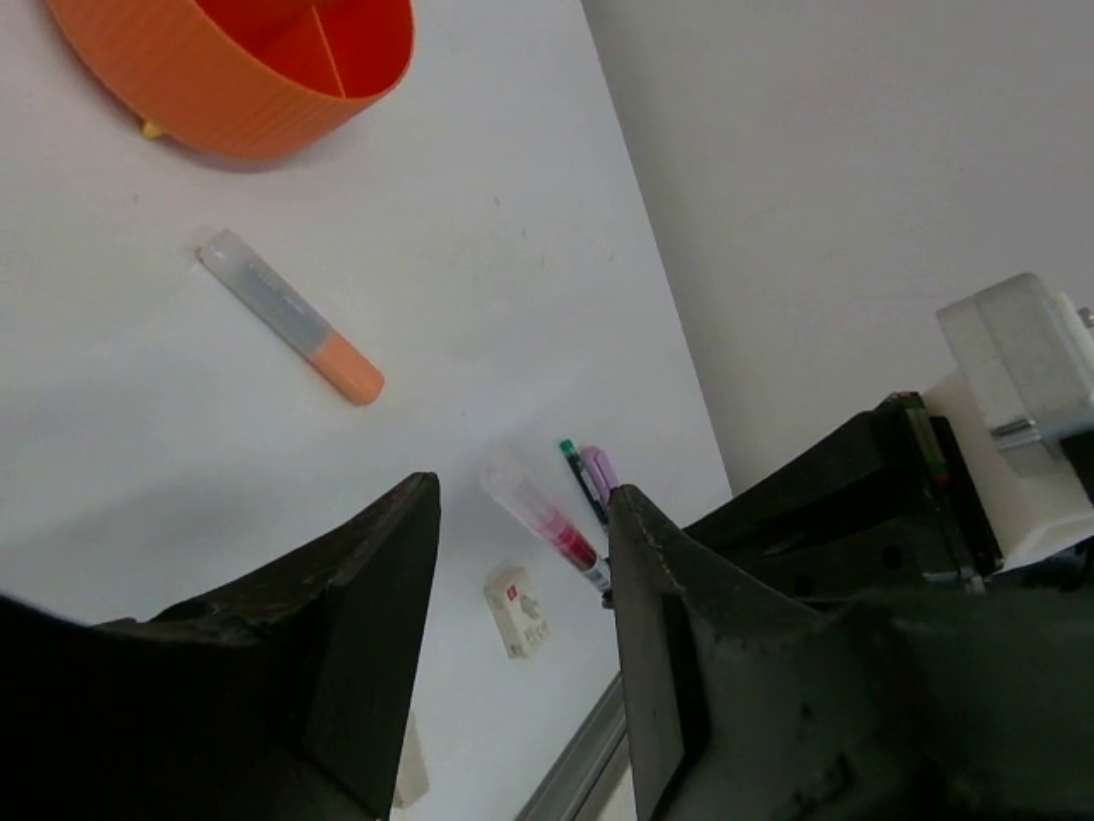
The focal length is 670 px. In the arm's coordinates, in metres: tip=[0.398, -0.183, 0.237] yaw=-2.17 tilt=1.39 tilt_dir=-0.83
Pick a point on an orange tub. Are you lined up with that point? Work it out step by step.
Orange tub: at (241, 77)
Going straight down, the gripper lands at: (107, 577)
Error right in the image ≈ -0.029 m (as if seen from straight overhead; perspective puts the point's pixel right of the landing spot)
Error up in the image ≈ 0.193 m
Image right, in the arm's axes = (cos(yaw), sin(yaw)) = (cos(-2.17), sin(-2.17)) = (-0.564, -0.826)
Image up, in the arm's axes = (-sin(yaw), cos(yaw)) = (0.826, -0.564)
Move = error right × image right + error up × image up = -0.029 × (-0.564, -0.826) + 0.193 × (0.826, -0.564) = (0.176, -0.085) m
New position = tip + move = (0.398, -0.183) + (0.176, -0.085) = (0.574, -0.268) m
Length of the move = √(0.176² + (-0.085)²) = 0.195 m
Lined up (within 0.02 m)? 0.195 ≥ 0.02, so no
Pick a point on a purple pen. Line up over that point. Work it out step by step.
Purple pen: at (602, 474)
Going straight down, the gripper lands at: (107, 577)
Error right in the image ≈ 0.359 m
Error up in the image ≈ 0.135 m
Image right, in the arm's axes = (cos(yaw), sin(yaw)) = (cos(-2.17), sin(-2.17)) = (-0.564, -0.826)
Image up, in the arm's axes = (-sin(yaw), cos(yaw)) = (0.826, -0.564)
Move = error right × image right + error up × image up = 0.359 × (-0.564, -0.826) + 0.135 × (0.826, -0.564) = (-0.091, -0.373) m
New position = tip + move = (0.398, -0.183) + (-0.091, -0.373) = (0.307, -0.556) m
Length of the move = √((-0.091)² + (-0.373)²) = 0.384 m
Lined up before the move (within 0.02 m)? 0.384 ≥ 0.02, so no
